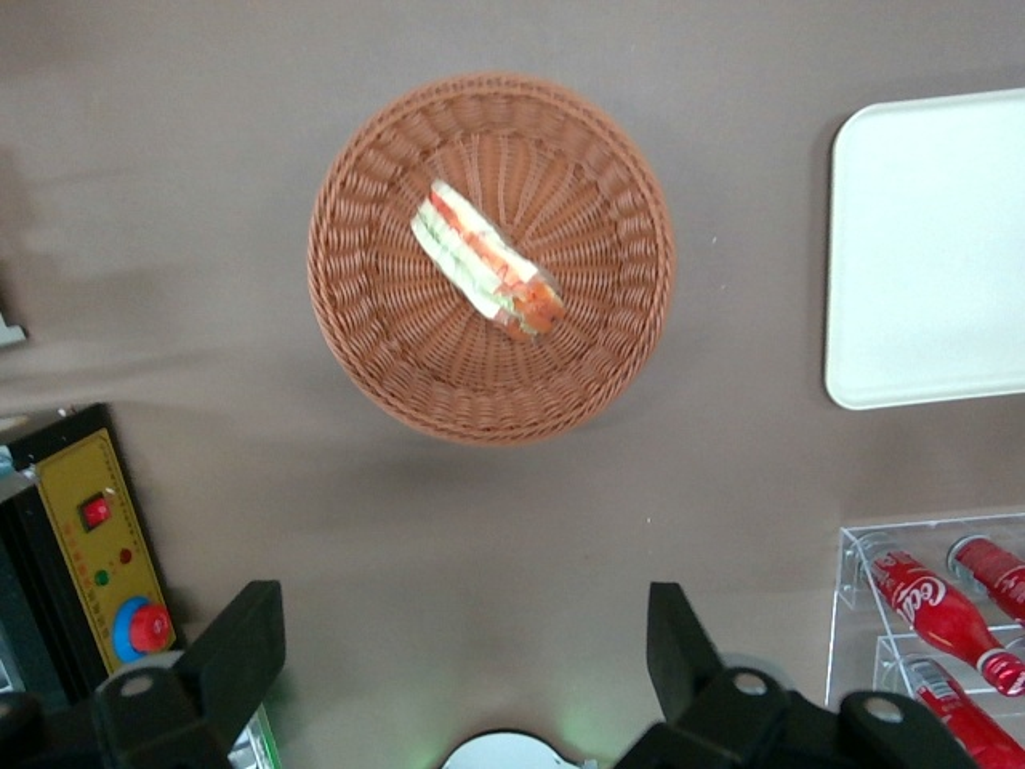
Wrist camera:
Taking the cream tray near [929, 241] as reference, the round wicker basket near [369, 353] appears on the left side in the photo.
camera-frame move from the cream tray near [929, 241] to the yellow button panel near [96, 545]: 73.2cm to the left, 26.8cm down and 0.9cm back
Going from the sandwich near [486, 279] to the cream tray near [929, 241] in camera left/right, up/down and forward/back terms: 38.8cm to the right, 5.5cm up and 10.9cm forward.
